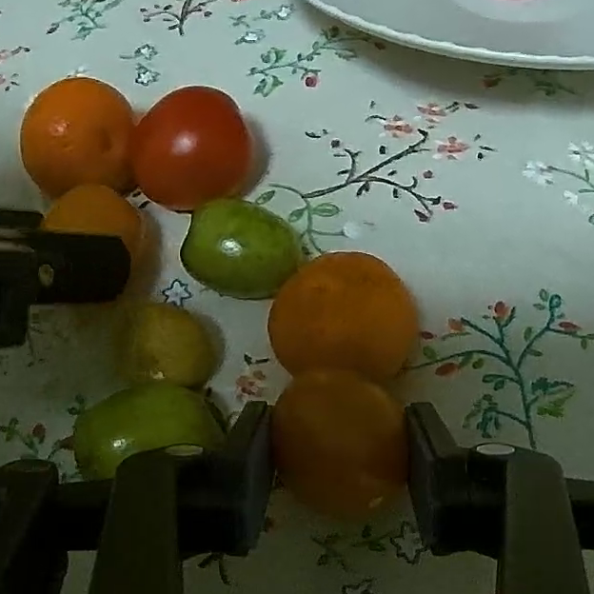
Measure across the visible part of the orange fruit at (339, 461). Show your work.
Physical size ≈ 2.9 cm
Edges: (339, 371), (339, 519)
Size in the image = 519 - 371 = 148 px
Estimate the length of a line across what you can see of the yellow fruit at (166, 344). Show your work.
Physical size ≈ 2.5 cm
Edges: (127, 340), (220, 350)
Size in the image = sqrt((220 - 127)^2 + (350 - 340)^2) = 94 px
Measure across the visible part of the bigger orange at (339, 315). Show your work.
Physical size ≈ 3.6 cm
Edges: (271, 309), (418, 322)
Size in the image = sqrt((418 - 271)^2 + (322 - 309)^2) = 148 px
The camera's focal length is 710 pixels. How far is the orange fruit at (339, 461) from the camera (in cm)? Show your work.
Depth = focal length * physical size / size in the image = 710 * 2.9 / 148 = 13.9 cm
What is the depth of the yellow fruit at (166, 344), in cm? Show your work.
Depth = focal length * physical size / size in the image = 710 * 2.5 / 94 = 18.9 cm
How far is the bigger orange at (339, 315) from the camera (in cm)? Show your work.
Depth = focal length * physical size / size in the image = 710 * 3.6 / 148 = 17.3 cm
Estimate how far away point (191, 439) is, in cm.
15.9
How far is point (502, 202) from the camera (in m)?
0.218
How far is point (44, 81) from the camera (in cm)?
27.7
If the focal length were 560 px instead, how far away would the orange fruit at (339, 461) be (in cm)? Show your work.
Depth = focal length * physical size / size in the image = 560 * 2.9 / 148 = 11.0 cm
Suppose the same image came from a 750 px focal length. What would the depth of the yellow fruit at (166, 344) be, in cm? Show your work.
Depth = focal length * physical size / size in the image = 750 * 2.5 / 94 = 19.9 cm
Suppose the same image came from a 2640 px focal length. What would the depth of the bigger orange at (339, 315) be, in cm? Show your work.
Depth = focal length * physical size / size in the image = 2640 * 3.6 / 148 = 64.2 cm
